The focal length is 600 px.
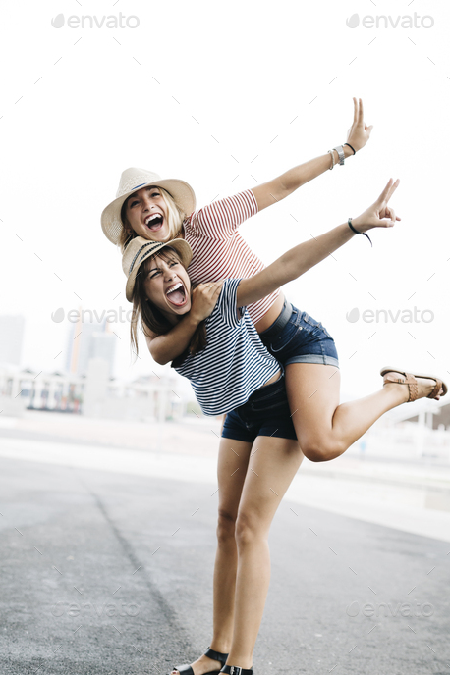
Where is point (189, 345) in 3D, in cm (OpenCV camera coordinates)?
(-11, 2, 189)

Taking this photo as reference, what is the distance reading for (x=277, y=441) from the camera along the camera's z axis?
204 cm

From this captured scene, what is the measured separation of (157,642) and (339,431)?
1259mm

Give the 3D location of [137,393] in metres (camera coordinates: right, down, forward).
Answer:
(-4.74, 3.03, 32.98)

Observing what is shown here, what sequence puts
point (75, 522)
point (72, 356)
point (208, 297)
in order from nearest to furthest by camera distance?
point (208, 297) → point (75, 522) → point (72, 356)

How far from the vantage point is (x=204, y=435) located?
91.7 feet

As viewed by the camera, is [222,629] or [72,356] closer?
[222,629]

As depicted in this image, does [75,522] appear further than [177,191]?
Yes

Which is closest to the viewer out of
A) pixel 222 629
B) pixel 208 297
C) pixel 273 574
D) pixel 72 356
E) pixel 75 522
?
pixel 208 297

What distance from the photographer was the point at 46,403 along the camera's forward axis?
45.1m

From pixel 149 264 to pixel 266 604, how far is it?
215 centimetres

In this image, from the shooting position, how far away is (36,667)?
2112 millimetres

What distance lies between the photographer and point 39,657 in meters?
2.20

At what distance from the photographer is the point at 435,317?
3.73 m

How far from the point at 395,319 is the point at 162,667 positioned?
2248 mm

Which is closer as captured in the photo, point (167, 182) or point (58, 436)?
point (167, 182)

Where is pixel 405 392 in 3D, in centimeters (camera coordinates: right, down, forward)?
(67, 20, 223)

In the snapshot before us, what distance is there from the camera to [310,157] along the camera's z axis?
7.10 ft

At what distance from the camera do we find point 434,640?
291cm

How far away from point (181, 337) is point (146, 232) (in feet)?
1.34

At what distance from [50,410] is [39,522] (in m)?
40.1

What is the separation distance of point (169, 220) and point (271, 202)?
352mm

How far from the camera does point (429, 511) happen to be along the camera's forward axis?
867 cm
